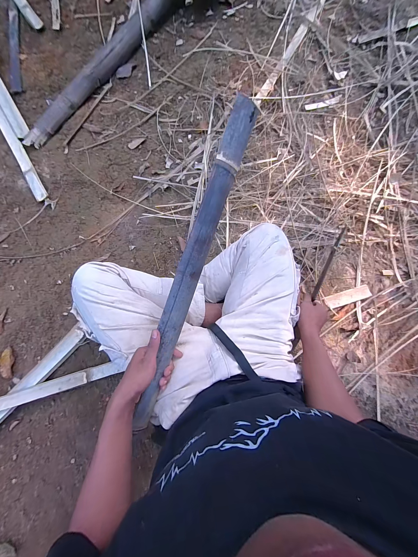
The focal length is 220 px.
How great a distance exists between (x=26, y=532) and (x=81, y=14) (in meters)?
1.97

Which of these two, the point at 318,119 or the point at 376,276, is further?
the point at 318,119

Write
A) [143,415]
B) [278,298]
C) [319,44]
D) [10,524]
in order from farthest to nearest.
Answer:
[319,44] > [10,524] > [278,298] > [143,415]

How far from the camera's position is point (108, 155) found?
857 millimetres

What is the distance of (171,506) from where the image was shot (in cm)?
21.5

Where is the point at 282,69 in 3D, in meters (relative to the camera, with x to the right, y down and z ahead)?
(0.281, -0.798, 0.846)

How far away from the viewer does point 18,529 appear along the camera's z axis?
66.9 centimetres

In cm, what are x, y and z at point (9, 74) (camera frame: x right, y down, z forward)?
(-84.2, -86.0, 93.5)

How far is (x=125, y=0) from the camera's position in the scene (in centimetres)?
97.4

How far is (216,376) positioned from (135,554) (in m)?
0.24

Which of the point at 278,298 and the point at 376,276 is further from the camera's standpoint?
the point at 376,276

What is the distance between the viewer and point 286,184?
2.502ft

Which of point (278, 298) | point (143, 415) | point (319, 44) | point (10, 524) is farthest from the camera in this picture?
point (319, 44)

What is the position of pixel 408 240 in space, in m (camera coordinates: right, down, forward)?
(0.664, -0.128, 0.740)

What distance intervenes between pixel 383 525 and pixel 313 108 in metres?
1.08

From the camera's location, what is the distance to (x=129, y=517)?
0.23 meters

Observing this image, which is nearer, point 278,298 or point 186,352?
point 186,352

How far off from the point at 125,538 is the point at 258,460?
13.9 centimetres

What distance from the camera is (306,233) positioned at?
755 millimetres

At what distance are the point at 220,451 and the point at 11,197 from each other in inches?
43.16

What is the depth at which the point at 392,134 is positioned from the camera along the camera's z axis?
79.4 cm

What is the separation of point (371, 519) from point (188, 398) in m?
0.30

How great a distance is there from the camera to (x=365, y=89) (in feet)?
2.70
